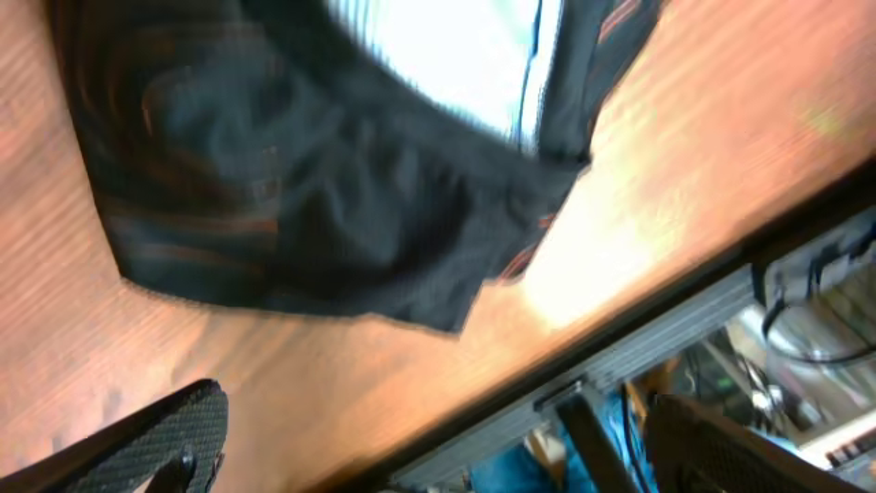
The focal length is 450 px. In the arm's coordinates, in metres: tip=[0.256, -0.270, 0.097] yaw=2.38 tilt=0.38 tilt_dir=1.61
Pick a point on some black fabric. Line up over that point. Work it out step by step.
Black fabric: at (303, 196)
Going straight down, the gripper lands at: (362, 163)
Offset right in the picture ≈ -0.024 m
Offset up in the picture ≈ -0.009 m
Picture right, in the arm's axes = (cos(yaw), sin(yaw)) = (cos(2.38), sin(2.38)) = (-0.724, 0.690)
Picture up, in the arm's axes = (-sin(yaw), cos(yaw)) = (-0.690, -0.724)
Move = offset right × picture right + offset up × picture up = -0.024 × (-0.724, 0.690) + (-0.009) × (-0.690, -0.724) = (0.024, -0.010) m
Target = tip + move = (0.256, -0.270) + (0.024, -0.010) = (0.280, -0.280) m
Distance to move = √(0.024² + (-0.010)²) = 0.026 m
Lined up before the move (within 0.02 m)? 0.026 ≥ 0.02, so no
